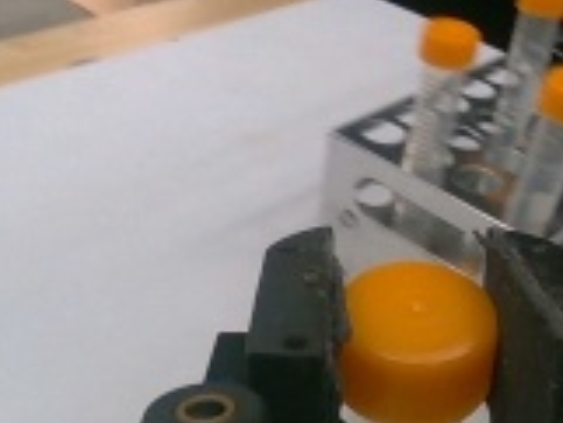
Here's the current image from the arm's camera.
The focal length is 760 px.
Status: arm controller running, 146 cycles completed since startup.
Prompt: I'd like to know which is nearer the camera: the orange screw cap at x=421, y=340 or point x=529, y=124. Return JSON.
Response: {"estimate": "orange screw cap at x=421, y=340"}

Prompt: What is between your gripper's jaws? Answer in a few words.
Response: An orange cap

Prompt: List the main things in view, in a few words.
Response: Gripper jaws, capped tubes, metal rack, white surface

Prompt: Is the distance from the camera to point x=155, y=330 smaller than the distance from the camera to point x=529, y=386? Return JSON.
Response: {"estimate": false}

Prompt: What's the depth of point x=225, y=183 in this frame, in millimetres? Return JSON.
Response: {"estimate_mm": 413}

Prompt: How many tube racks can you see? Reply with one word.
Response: One

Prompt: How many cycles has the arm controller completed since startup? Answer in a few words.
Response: 146 cycles

